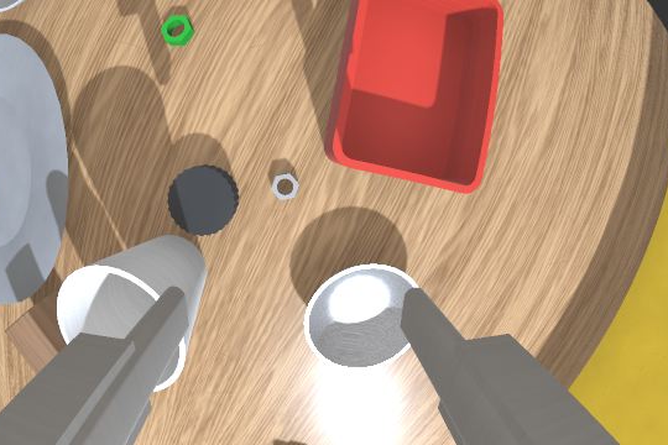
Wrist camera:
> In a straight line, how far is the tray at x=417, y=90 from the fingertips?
roughly 16.9cm
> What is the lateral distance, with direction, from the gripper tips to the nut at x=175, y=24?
Should be 8.2cm to the left.
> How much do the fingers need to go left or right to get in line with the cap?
5.7cm to the left or so.
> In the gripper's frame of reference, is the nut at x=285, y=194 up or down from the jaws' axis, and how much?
You need 3.5cm up.
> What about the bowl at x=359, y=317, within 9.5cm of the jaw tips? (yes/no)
No
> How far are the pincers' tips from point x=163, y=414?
About 24.0cm straight-line.
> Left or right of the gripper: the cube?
Should be left.
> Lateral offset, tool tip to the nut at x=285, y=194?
That's 0.6cm to the left.
